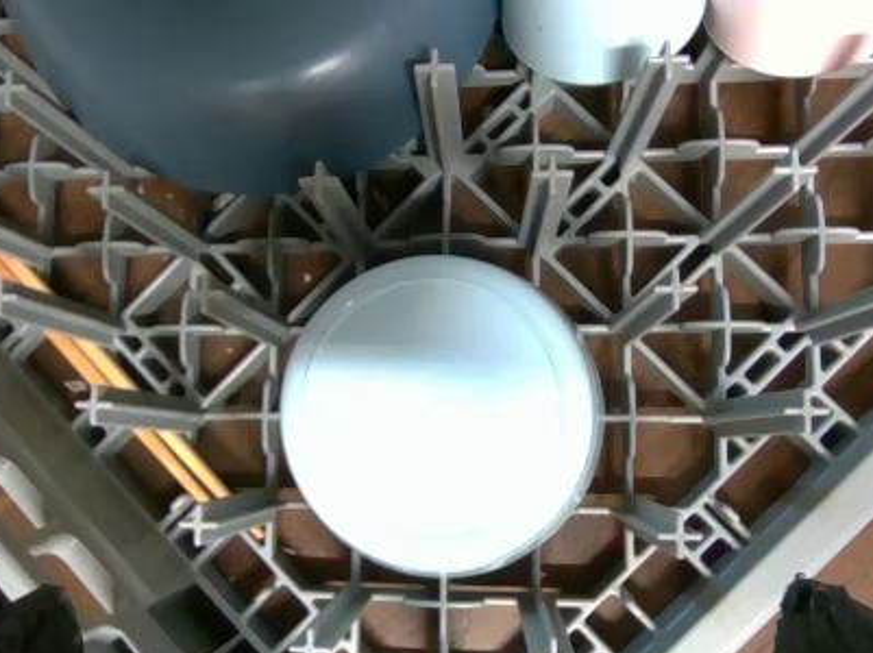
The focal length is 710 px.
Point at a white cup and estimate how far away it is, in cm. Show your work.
Position in the image: (586, 42)
Edges: (508, 42), (686, 42)
Apparent size = 686 - 508 = 178 px
Actual size: about 6.4 cm
Distance = focal length * actual size / apparent size = 710 * 6.4 / 178 = 25.5 cm
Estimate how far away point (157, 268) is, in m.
0.321
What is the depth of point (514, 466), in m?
0.217
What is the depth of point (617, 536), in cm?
29.8
